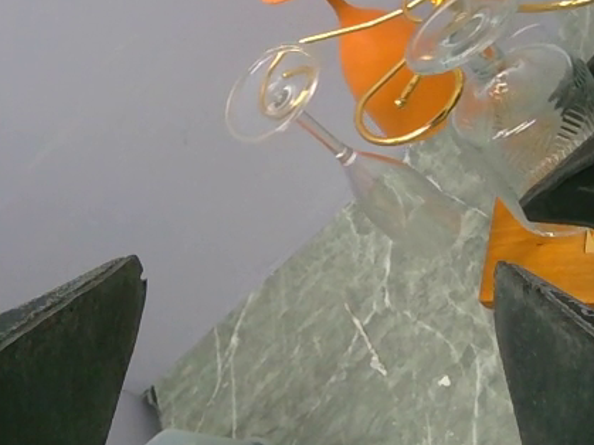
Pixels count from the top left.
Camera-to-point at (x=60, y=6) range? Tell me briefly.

54.0 cm, roughly.

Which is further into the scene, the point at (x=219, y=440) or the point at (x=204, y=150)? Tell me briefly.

The point at (x=204, y=150).

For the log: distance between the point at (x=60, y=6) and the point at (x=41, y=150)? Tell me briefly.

Estimated: 14.4 cm.

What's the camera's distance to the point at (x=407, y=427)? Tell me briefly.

Maybe 56.9 cm.

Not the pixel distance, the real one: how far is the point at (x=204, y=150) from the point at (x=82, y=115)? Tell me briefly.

12.8 cm or so.

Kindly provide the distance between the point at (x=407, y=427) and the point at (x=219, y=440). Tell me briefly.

About 18.3 cm, straight-line.

